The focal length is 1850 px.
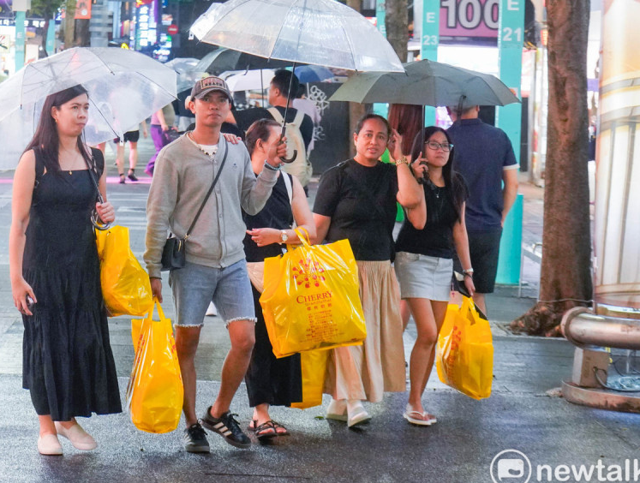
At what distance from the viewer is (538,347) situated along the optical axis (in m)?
15.0

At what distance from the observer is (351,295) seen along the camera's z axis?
9.59 meters

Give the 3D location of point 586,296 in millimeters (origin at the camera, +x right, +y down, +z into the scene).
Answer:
(2200, 456, 15309)

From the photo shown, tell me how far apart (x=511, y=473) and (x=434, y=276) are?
5.62 feet

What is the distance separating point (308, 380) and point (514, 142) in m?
10.1

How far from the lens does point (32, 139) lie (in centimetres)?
916

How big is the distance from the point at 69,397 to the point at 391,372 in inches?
94.9

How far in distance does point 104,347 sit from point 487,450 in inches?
85.3

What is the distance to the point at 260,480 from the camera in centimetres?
882

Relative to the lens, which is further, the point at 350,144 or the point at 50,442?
the point at 350,144

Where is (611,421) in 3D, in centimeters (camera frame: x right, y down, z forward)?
(175, 109, 1116)

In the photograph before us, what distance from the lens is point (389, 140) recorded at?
10758 mm

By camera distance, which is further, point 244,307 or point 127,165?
point 127,165

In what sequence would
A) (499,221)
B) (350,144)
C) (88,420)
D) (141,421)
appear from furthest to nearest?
1. (350,144)
2. (499,221)
3. (88,420)
4. (141,421)

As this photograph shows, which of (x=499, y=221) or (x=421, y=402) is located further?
(x=499, y=221)

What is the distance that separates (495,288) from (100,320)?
11.2 m

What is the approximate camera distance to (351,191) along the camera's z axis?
10.6 meters

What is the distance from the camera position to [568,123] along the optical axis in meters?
15.0

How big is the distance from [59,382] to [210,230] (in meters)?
1.06

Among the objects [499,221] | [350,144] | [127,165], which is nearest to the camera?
[499,221]

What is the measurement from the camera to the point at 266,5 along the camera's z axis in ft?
31.3

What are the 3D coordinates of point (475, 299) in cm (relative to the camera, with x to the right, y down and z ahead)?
(115, 43, 1363)

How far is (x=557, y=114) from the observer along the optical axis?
15163 mm
